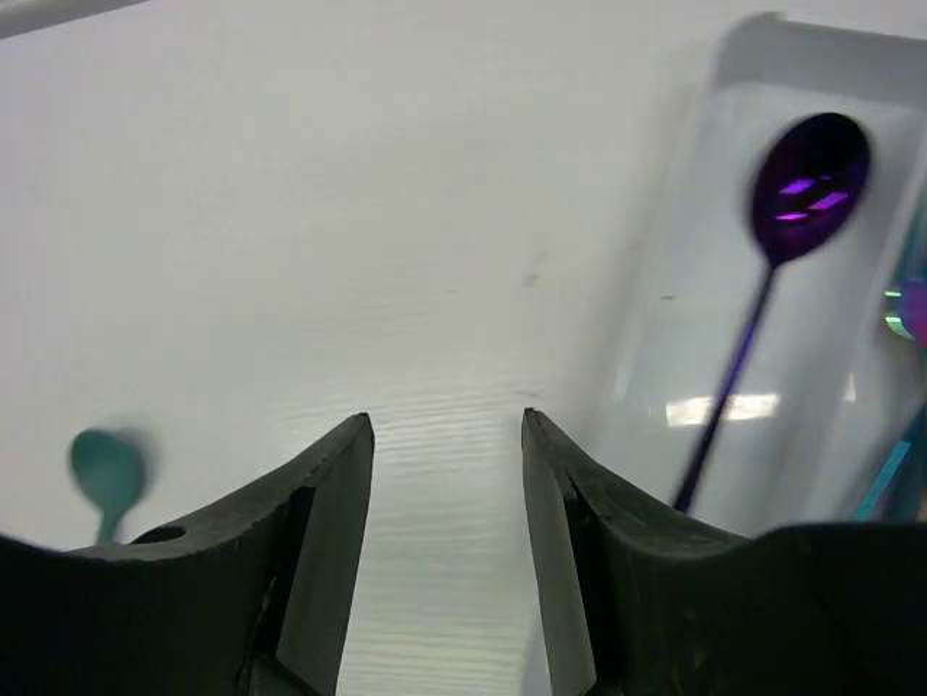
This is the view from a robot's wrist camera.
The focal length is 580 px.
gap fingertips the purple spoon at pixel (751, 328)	14.8 cm.
